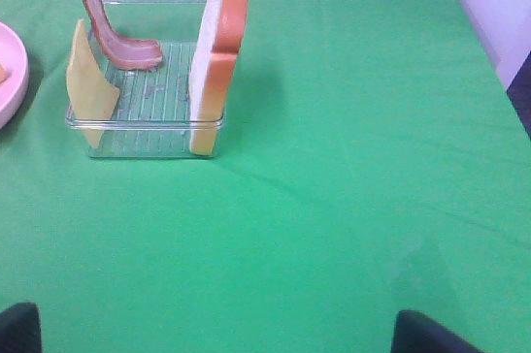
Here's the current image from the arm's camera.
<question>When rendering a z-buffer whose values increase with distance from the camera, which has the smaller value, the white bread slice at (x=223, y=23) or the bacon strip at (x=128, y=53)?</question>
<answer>The white bread slice</answer>
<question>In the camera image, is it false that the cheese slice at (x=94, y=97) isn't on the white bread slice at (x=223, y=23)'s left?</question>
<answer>Yes</answer>
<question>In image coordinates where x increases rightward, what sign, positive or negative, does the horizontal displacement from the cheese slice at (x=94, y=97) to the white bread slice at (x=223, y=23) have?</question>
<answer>Positive</answer>
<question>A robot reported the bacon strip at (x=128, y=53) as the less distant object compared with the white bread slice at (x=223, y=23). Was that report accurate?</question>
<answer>No</answer>
